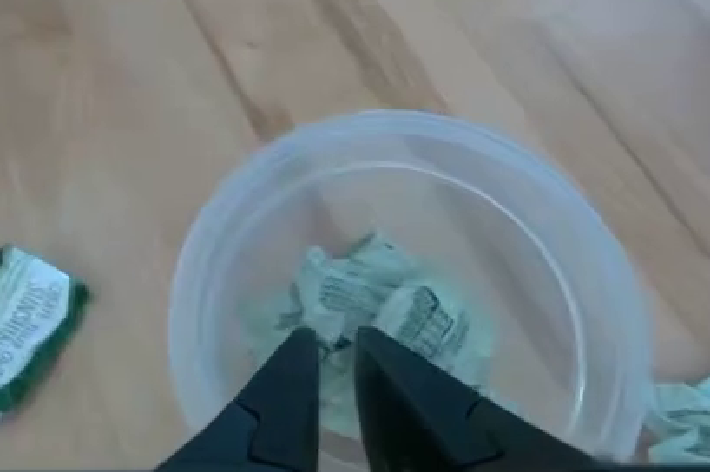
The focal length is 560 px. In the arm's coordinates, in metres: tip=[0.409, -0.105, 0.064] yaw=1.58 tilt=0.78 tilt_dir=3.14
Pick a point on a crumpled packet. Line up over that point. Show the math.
Crumpled packet: pixel (365, 297)
Where the gripper would land: (311, 401)
Error right in the image: about 0.013 m
Error up in the image: about 0.024 m
Image right, in the arm's axes = (cos(yaw), sin(yaw)) = (cos(1.58), sin(1.58)) = (-0.009, 1.000)
Image up, in the arm's axes = (-sin(yaw), cos(yaw)) = (-1.000, -0.009)
Move = error right * image right + error up * image up = 0.013 * (-0.009, 1.000) + 0.024 * (-1.000, -0.009) = (-0.024, 0.013) m
Target = tip + move = (0.409, -0.105) + (-0.024, 0.013) = (0.385, -0.092) m
Distance to move = sqrt((-0.024)^2 + 0.013^2) = 0.027 m
Lined up already (within 0.02 m)? 0.027 >= 0.02, so no
